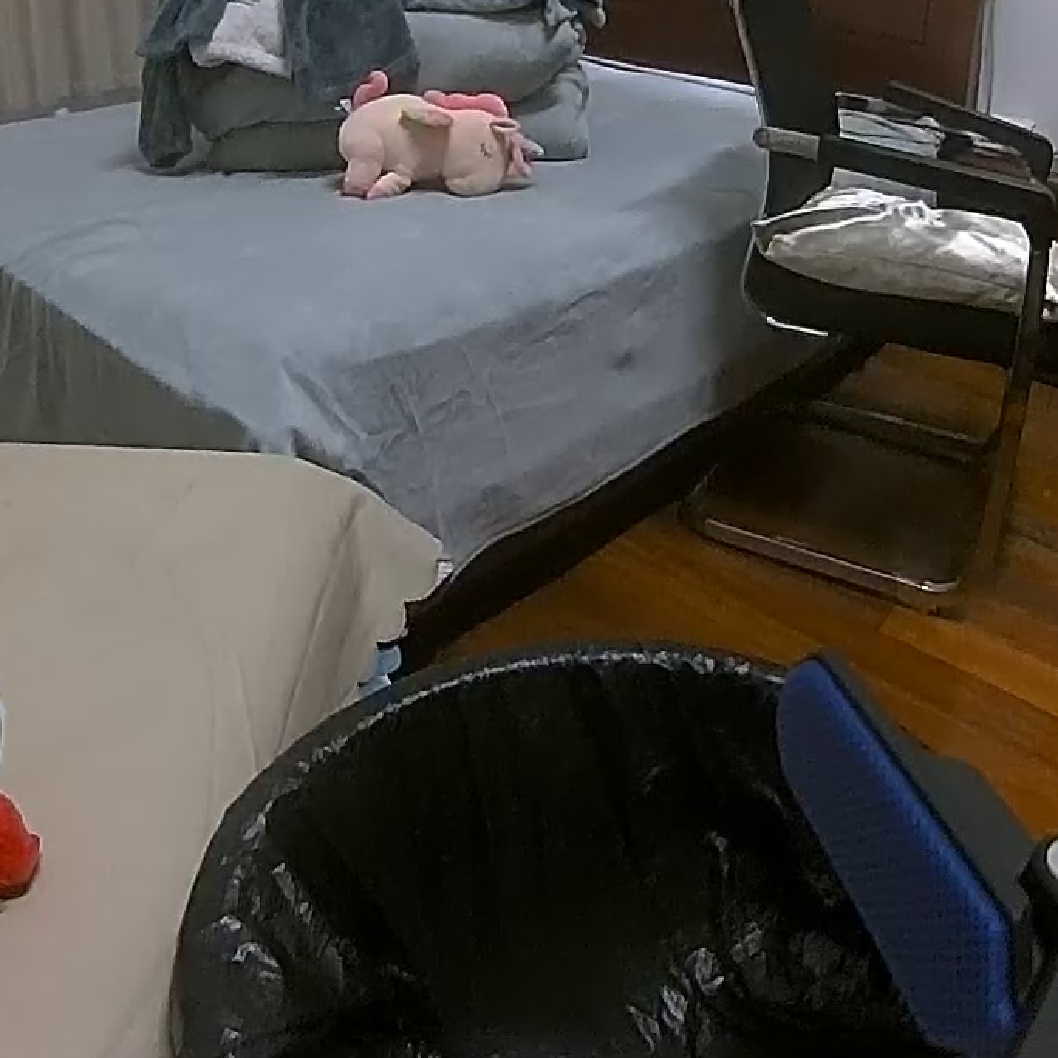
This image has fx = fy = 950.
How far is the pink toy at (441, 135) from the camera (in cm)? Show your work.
Actual span ~ 28.1 cm
Endpoints: (339, 135), (522, 135)
Span in pixels = 522 - 339 = 183 px
Distance from the camera = focal length * actual span / span in pixels = 950 * 28.1 / 183 = 145.9 cm
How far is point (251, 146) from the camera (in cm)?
166.0
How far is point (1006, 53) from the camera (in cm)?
187.4
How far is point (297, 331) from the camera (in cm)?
94.8
